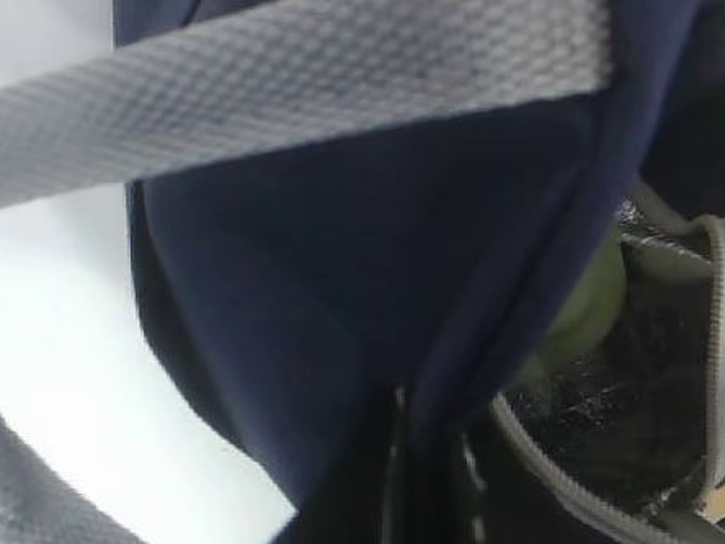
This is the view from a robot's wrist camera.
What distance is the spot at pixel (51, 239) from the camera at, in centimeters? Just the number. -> 25.8
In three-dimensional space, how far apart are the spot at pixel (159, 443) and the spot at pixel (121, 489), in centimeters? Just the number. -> 1.8
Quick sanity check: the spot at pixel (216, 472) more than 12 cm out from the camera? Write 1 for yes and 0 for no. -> 1
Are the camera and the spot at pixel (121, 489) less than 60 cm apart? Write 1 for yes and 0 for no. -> 1
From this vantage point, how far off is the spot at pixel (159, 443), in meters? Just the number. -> 0.276
